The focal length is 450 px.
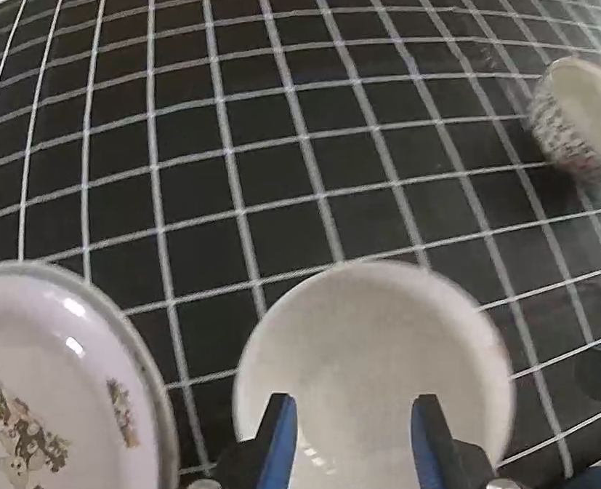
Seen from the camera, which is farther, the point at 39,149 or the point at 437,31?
the point at 437,31

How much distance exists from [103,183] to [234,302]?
0.119 metres

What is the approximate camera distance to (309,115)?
11.44 inches

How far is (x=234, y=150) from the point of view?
0.276 m

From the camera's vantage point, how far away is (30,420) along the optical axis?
0.624 feet

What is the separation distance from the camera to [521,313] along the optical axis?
0.240 m

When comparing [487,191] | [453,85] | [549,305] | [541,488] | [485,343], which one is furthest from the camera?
[453,85]

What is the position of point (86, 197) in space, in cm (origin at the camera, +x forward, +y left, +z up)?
(25.8, 13.6, 3.2)

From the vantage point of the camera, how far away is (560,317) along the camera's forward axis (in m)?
0.240

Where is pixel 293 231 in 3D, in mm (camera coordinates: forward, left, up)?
(254, 4, 8)

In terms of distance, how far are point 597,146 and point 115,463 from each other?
1.099 ft

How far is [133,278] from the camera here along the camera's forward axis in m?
0.238

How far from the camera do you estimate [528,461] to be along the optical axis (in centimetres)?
20.1

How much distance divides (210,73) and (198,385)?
0.216 m

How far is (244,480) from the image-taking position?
8.0 cm

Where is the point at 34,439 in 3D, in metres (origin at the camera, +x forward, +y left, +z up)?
(0.187, 0.143, -0.096)

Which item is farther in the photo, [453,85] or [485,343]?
[453,85]

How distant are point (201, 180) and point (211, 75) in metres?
0.092

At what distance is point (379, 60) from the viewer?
12.58 inches

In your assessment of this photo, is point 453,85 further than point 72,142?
Yes

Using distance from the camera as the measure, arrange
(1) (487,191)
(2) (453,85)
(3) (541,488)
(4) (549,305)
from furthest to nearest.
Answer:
(2) (453,85), (1) (487,191), (4) (549,305), (3) (541,488)

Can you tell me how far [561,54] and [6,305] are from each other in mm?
482

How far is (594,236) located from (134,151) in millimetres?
320
